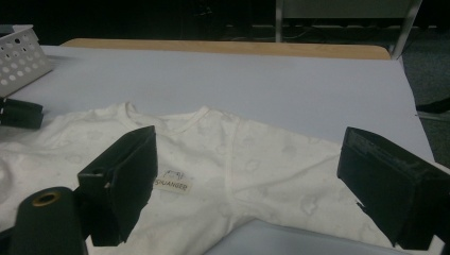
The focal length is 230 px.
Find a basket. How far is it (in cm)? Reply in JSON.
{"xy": [23, 61], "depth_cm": 41.2}
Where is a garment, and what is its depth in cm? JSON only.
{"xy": [257, 170], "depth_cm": 21.4}
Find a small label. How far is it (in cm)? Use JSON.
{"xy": [171, 183], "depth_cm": 21.7}
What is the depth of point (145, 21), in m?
1.30
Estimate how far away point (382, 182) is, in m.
0.07
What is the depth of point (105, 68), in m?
0.43
